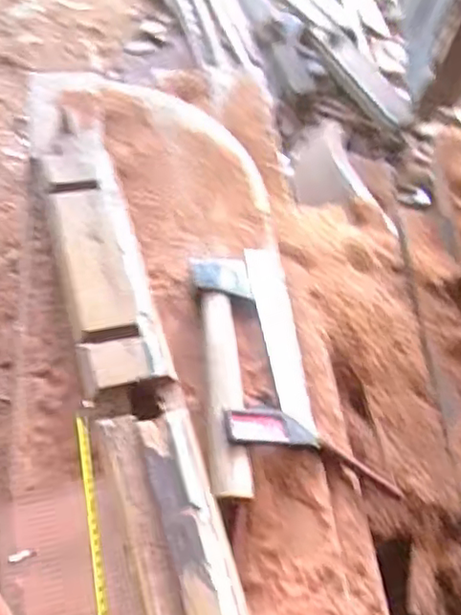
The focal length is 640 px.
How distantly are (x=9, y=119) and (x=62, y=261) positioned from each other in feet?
4.047

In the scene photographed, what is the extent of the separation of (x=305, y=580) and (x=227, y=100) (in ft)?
2.670

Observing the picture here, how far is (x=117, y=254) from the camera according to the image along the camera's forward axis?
2.890 feet

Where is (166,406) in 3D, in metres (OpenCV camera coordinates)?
(-0.077, 0.118, 0.768)

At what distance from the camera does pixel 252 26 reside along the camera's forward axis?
1947 millimetres

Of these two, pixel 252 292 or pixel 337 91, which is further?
pixel 337 91

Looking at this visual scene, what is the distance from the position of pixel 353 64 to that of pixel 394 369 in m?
1.256

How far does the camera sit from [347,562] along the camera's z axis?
0.747 m

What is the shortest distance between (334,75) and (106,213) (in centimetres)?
123.9

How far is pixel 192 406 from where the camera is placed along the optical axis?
78.2cm

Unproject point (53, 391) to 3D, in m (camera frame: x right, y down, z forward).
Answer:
(-0.228, 0.108, 0.814)

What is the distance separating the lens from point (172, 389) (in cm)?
78.0

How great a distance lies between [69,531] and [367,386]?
0.469 meters

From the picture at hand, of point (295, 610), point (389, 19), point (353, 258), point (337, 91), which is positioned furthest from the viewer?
point (389, 19)

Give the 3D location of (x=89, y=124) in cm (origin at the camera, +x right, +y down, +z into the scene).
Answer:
(-23.7, -30.7, 106.4)

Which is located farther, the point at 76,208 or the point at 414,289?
the point at 414,289

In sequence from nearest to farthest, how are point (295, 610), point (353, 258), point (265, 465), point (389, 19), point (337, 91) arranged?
point (295, 610) → point (265, 465) → point (353, 258) → point (337, 91) → point (389, 19)

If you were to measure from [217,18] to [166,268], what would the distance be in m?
1.375

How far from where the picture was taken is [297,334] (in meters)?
0.905

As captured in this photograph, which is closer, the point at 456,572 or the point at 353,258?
the point at 456,572

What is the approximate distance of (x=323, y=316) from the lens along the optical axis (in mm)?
934

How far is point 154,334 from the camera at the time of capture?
817 millimetres

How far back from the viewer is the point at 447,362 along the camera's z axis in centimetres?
100.6
